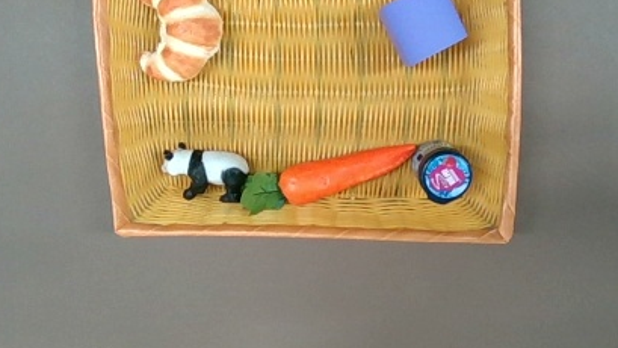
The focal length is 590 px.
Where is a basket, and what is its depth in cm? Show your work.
Position in the image: (307, 80)
Edge pixels: (100, 90), (519, 90)
Apparent size = 519 - 100 = 419 px
Real size ≈ 39.7 cm
Depth = focal length × real size / apparent size = 590 × 39.7 / 419 = 55.9 cm
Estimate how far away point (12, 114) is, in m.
0.63
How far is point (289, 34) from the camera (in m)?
0.60
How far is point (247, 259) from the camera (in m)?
0.65
